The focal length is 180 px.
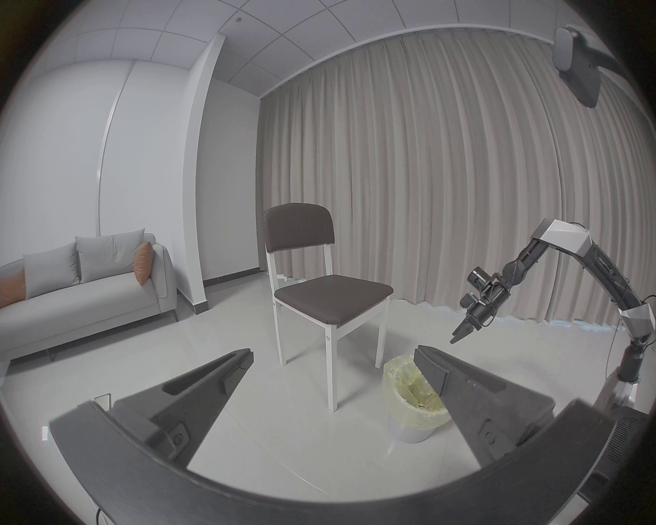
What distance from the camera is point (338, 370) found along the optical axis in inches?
32.02

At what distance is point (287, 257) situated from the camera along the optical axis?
2.31 metres

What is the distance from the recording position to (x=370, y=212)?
1.65 m

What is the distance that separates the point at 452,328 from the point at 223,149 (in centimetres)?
317.9

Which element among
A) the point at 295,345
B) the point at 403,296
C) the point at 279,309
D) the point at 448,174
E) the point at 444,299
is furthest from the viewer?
the point at 403,296

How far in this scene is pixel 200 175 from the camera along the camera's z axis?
1750 millimetres

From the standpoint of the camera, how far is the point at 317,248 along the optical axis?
6.632ft

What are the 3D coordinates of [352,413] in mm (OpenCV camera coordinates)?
(94, 588, 569)

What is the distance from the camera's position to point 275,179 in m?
2.20

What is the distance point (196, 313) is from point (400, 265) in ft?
6.16

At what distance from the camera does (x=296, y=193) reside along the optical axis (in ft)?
6.72

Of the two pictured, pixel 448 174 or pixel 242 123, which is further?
pixel 242 123

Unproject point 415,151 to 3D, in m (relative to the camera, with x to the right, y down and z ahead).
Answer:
(0.743, -0.961, 1.271)

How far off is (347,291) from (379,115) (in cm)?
171.9

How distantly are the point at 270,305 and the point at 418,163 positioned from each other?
1.80m

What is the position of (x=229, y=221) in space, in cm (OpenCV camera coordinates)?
(-134.2, -57.7, 216.7)

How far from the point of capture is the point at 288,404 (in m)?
0.61

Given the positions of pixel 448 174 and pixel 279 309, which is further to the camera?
pixel 448 174

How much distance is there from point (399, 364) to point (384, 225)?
1295 mm

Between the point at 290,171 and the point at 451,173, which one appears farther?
the point at 290,171

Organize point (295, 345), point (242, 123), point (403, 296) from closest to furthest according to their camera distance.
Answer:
point (295, 345) < point (403, 296) < point (242, 123)

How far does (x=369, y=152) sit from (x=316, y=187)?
69.2 cm

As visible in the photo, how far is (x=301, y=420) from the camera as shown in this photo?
536mm
